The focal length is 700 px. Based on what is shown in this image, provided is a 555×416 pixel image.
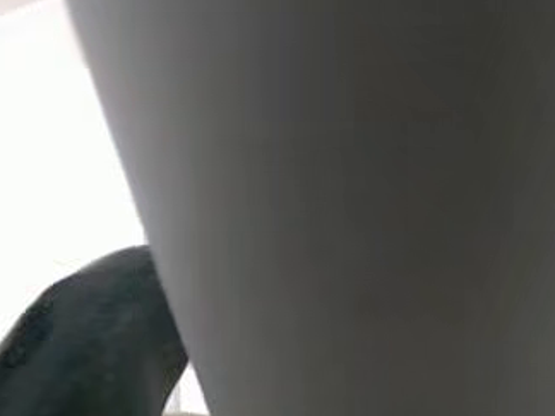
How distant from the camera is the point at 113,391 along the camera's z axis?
69 millimetres

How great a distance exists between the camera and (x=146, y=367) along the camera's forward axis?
0.239 ft

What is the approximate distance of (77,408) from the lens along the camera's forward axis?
0.217ft

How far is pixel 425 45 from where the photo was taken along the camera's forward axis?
0.140 ft

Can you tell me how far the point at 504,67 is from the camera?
43mm

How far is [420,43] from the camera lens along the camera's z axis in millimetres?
43
